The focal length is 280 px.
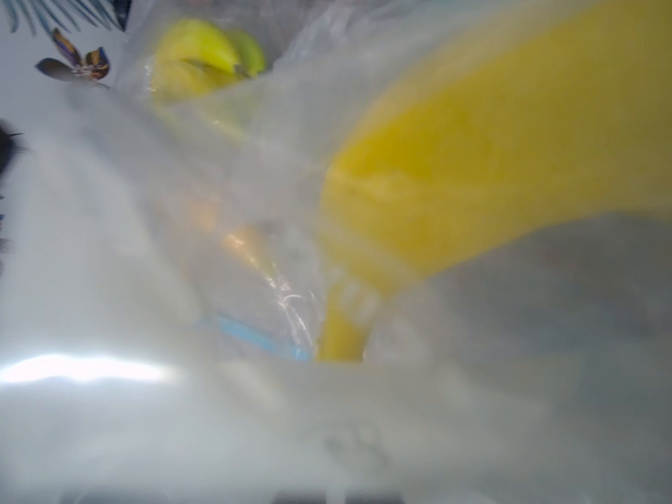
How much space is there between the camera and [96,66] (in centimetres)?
59.3

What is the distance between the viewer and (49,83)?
1.797ft

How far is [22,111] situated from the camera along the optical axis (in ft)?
1.739

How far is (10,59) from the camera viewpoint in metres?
0.506
